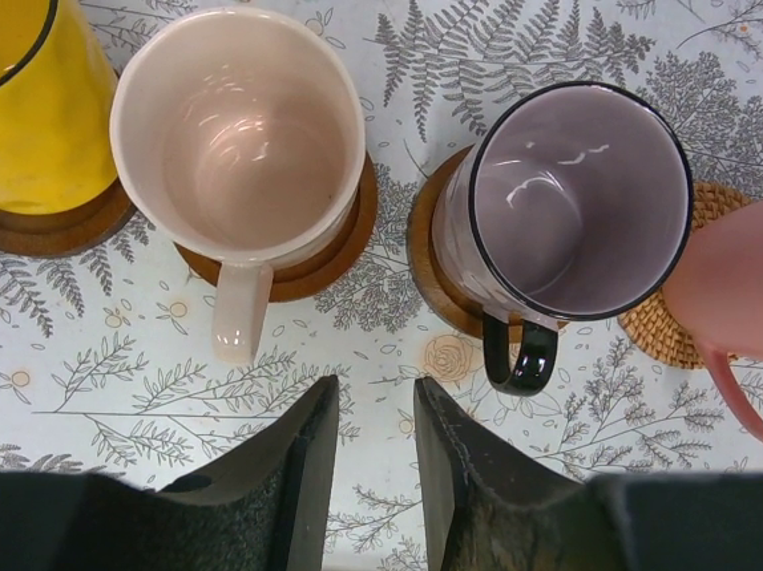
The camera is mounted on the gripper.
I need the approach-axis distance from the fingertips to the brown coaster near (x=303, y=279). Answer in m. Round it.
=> 0.11 metres
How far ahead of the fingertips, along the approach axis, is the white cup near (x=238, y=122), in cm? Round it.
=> 16 centimetres
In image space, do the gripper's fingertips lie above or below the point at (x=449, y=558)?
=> Above
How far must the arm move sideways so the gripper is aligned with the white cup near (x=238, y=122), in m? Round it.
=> 0.07 metres left
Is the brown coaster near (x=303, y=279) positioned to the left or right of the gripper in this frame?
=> Left
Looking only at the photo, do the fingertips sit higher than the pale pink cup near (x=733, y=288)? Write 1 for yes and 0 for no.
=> 0
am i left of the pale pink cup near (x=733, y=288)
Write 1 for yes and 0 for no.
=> 1
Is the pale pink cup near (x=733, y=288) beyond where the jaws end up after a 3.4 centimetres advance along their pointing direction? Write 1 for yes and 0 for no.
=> 1
